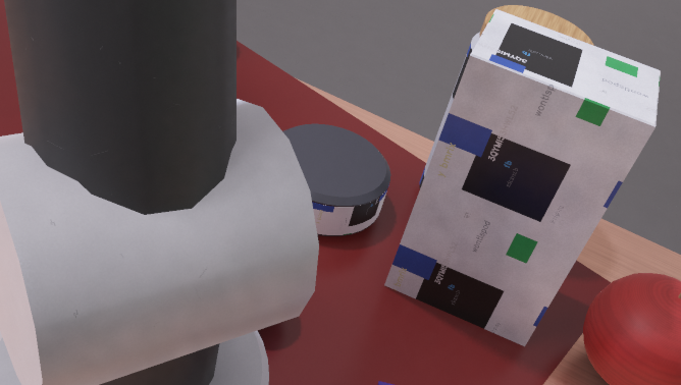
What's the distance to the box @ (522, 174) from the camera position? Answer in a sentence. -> It's roughly 15.6 inches from the lens.
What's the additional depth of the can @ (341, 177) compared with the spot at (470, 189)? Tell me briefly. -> 3.1 inches more distance.
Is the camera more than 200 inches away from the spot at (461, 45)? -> No.
